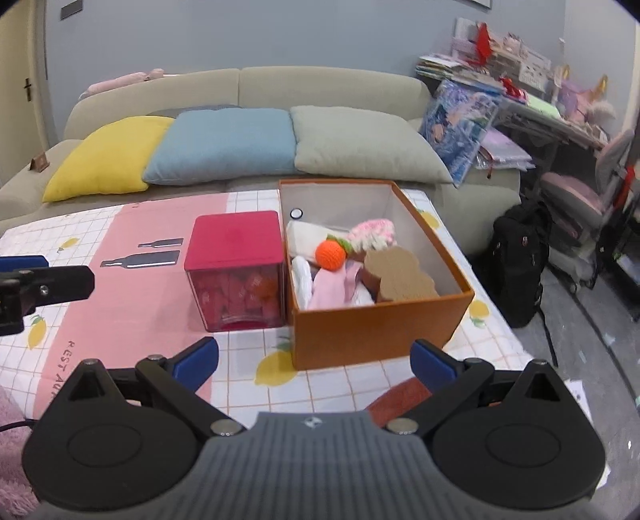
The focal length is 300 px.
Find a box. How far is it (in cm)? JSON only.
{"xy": [234, 262], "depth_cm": 33.0}
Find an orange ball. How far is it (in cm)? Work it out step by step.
Location: (330, 253)
Opposite edges: (319, 244), (341, 266)
Span in pixels = √((341 − 319)² + (266 − 244)²) = 31 px
Real span ≈ 4.2 cm
Depth = focal length × real span ÷ span in pixels = 300 × 4.2 ÷ 31 = 40.6 cm
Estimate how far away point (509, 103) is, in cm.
82.6
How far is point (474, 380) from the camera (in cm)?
7.2
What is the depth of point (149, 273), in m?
0.473
